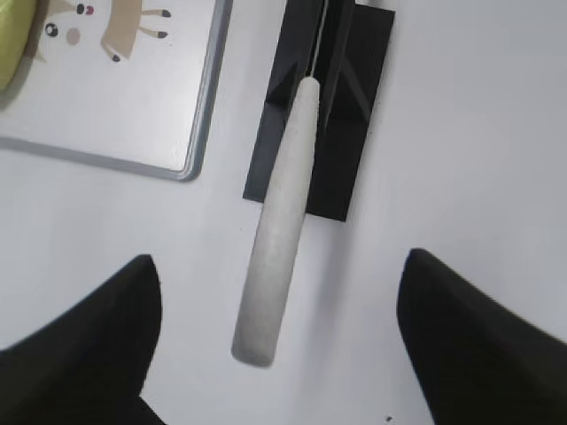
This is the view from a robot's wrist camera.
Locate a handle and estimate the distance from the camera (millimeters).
<279, 240>, 183 millimeters
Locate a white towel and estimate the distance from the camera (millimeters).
I don't see any white towel in this image.
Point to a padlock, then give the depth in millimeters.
I don't see any padlock in this image.
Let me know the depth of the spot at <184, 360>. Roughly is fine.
It's roughly 331 millimeters from the lens.
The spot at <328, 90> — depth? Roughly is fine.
Roughly 198 millimeters from the viewpoint.
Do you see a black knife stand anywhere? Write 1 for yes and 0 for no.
1
